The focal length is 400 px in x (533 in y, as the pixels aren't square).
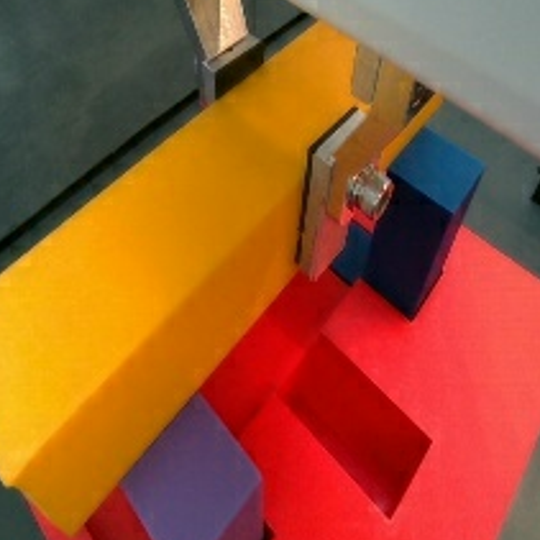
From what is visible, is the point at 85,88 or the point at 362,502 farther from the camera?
the point at 85,88

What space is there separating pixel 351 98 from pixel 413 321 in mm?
103

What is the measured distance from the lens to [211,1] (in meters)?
0.123

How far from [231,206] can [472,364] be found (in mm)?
142

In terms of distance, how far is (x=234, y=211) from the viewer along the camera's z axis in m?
0.108

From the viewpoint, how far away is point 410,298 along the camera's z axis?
19.6cm

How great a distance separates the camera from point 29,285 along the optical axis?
0.306 ft

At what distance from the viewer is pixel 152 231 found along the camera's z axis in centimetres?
10.3

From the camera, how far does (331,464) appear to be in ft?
0.551

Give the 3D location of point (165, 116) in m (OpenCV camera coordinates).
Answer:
(-0.098, -0.108, 0.374)

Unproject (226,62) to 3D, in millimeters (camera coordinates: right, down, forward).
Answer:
(-14, -49, 127)

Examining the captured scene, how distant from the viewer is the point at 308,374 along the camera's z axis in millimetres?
219

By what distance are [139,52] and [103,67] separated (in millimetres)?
34

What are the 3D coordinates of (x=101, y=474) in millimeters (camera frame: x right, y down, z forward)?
(-43, 39, 98)

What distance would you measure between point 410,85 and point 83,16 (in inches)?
12.52

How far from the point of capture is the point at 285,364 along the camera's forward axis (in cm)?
20.2

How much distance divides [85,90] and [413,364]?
29.4cm

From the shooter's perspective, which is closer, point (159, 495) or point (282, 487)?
point (159, 495)

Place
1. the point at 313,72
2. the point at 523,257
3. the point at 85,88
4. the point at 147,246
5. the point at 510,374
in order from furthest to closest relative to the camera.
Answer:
the point at 85,88 → the point at 523,257 → the point at 510,374 → the point at 313,72 → the point at 147,246

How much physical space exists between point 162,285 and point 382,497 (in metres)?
0.163

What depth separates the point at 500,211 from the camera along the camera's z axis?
318 mm

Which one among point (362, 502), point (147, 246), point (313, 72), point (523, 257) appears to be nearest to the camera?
point (147, 246)

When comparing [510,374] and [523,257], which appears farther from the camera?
[523,257]
